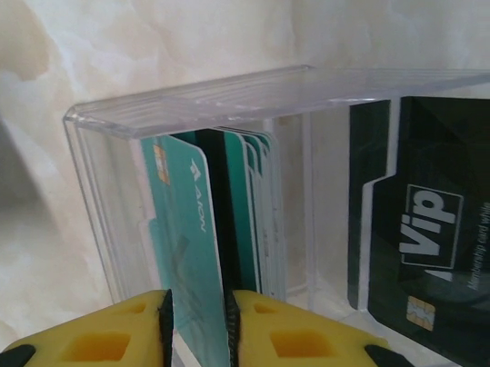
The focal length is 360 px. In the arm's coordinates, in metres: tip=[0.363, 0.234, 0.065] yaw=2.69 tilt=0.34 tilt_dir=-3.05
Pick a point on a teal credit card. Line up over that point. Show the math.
Teal credit card: pixel (179, 219)
Going straight down, the gripper lands at: (195, 295)
Offset right in the image ≈ -0.001 m
Offset up in the image ≈ 0.017 m
Image right, in the arm's axes = (cos(yaw), sin(yaw)) = (cos(2.69), sin(2.69)) = (-0.900, 0.436)
Image up, in the arm's axes = (-sin(yaw), cos(yaw)) = (-0.436, -0.900)
Move = offset right × image right + offset up × image up = -0.001 × (-0.900, 0.436) + 0.017 × (-0.436, -0.900) = (-0.007, -0.016) m
Target = tip + move = (0.363, 0.234) + (-0.007, -0.016) = (0.356, 0.218) m
Length of the move = √((-0.007)² + (-0.016)²) = 0.017 m
Lined up to begin with (within 0.02 m)? 0.017 < 0.02, so yes
